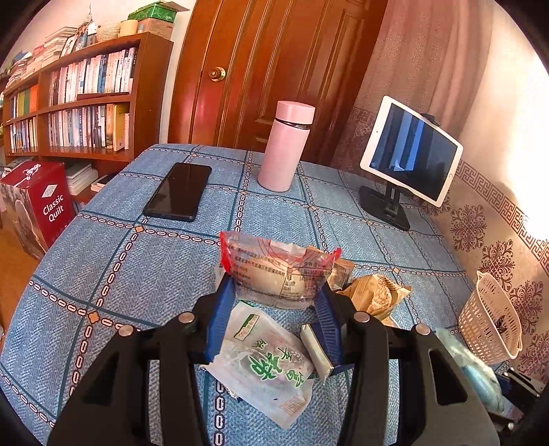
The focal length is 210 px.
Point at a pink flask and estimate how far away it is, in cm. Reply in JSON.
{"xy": [292, 122], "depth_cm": 30.7}
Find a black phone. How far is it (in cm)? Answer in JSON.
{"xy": [176, 199], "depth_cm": 28.3}
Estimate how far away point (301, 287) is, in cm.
10.0
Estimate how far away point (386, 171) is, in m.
0.380
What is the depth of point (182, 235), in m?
0.241
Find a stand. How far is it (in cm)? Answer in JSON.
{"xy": [386, 208], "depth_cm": 41.9}
